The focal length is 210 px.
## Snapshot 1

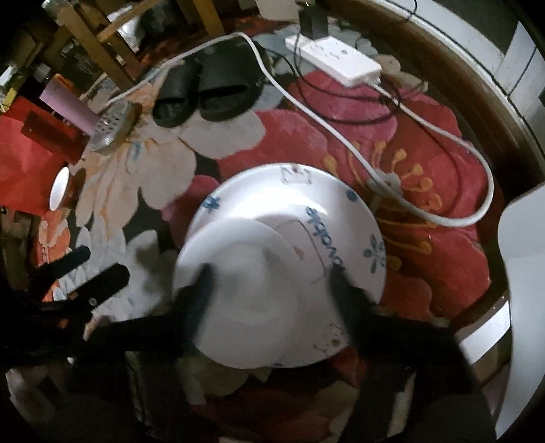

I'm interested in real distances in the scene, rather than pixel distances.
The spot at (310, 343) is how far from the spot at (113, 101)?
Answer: The distance is about 0.702 meters.
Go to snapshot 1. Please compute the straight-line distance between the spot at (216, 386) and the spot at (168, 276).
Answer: Best guess: 0.158 meters.
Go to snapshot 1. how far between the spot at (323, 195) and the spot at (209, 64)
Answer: It's about 0.296 meters.
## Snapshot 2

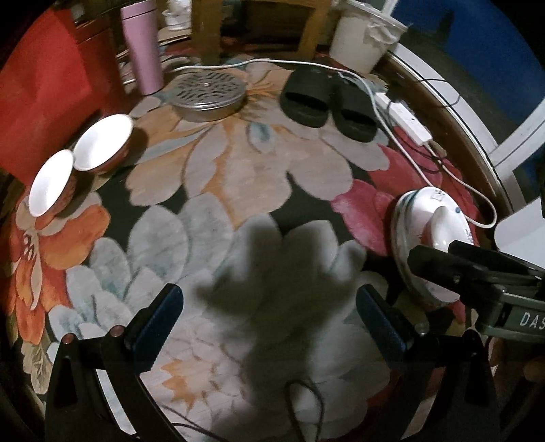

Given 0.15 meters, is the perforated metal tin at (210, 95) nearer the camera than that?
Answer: No.
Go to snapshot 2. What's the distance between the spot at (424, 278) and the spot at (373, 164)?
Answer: Best guess: 0.293 meters.
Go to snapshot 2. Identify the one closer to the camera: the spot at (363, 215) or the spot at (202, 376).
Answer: the spot at (202, 376)
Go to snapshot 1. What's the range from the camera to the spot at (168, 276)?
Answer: Depth: 0.249 meters.
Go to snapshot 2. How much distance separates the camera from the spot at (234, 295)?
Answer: 0.220 meters or so.
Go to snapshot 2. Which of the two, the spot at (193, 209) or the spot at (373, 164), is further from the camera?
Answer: The spot at (373, 164) is deeper.
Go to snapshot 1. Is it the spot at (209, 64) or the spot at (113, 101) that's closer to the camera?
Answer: The spot at (209, 64) is in front.
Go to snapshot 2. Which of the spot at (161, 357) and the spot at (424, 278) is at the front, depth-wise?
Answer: The spot at (424, 278) is nearer.
